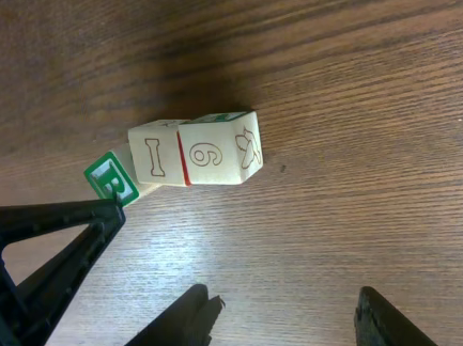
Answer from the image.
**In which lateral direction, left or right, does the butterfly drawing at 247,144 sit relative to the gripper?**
left

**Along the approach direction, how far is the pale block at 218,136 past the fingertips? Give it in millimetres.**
80 mm

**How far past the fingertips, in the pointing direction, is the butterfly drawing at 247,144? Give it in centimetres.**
8.7 cm

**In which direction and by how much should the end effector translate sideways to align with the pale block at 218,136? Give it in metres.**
left 0.029 m

